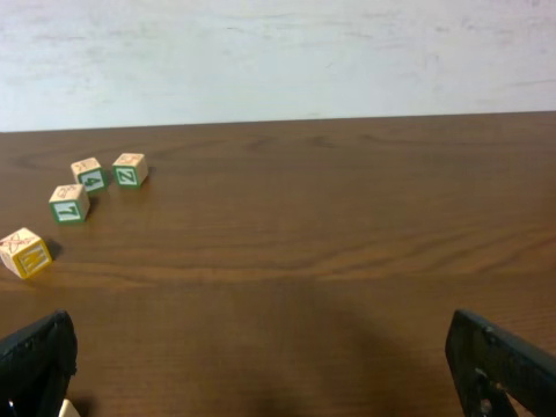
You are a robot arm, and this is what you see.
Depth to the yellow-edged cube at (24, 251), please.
12.5 inches.
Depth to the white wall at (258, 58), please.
21.8 inches.
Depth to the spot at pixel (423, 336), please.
11.3 inches.
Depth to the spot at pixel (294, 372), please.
10.2 inches.
